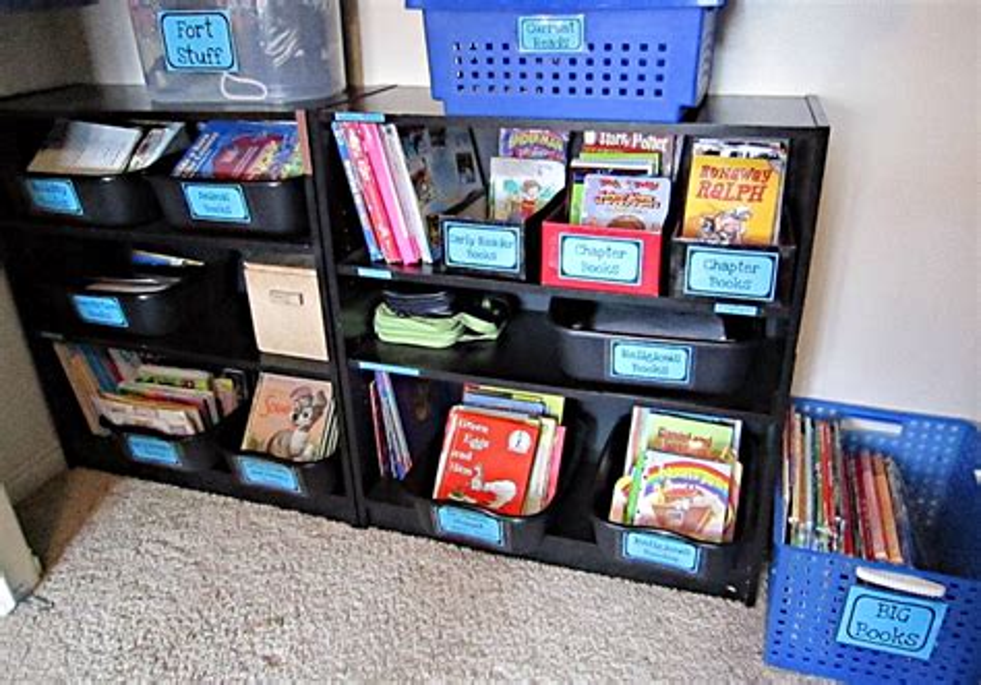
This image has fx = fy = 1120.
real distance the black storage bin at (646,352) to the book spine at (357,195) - 0.51 m
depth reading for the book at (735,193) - 1.61 m
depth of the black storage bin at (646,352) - 1.68 m
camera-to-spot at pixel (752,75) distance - 1.72 m
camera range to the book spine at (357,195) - 1.73 m
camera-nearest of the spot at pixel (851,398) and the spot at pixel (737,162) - the spot at pixel (737,162)
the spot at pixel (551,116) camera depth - 1.57 m
